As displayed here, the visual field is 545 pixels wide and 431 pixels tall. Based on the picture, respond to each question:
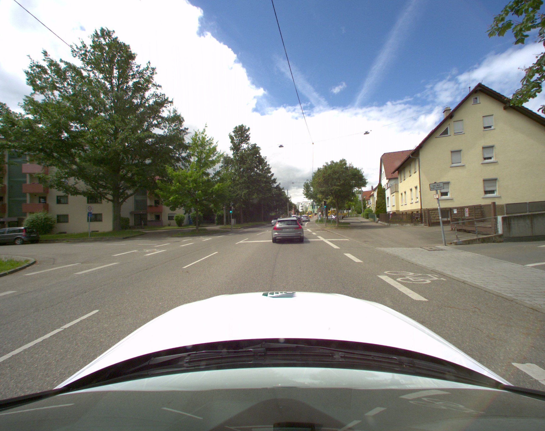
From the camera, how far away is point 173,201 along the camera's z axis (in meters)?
19.6

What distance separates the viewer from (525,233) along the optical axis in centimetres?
1034

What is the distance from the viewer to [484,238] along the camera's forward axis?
973 cm

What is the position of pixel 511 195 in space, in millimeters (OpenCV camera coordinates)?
(20741, -1619, 17956)

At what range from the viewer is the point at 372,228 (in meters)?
19.7

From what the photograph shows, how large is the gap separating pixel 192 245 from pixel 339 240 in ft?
29.4

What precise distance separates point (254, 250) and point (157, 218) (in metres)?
36.7

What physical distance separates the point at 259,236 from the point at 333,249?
8.68 m

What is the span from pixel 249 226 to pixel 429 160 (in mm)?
25021

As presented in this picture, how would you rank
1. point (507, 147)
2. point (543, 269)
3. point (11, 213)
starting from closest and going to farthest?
point (543, 269) → point (507, 147) → point (11, 213)

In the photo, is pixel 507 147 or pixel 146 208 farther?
pixel 146 208

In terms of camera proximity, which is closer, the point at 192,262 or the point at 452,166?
the point at 192,262

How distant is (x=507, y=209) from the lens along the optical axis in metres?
10.3

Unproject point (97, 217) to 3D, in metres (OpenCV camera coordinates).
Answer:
(-26.94, 0.46, 30.77)

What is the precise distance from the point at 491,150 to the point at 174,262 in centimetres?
2682

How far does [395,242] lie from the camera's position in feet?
34.7

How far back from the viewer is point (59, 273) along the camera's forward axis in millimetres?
6640

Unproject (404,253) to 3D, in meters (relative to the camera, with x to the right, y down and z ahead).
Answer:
(4.98, 1.51, 7.90)

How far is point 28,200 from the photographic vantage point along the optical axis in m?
28.8

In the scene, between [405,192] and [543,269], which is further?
[405,192]

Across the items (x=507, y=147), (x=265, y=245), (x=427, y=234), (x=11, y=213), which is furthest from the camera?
(x=11, y=213)

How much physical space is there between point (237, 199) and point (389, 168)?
28436 millimetres

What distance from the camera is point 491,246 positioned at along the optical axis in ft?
27.8
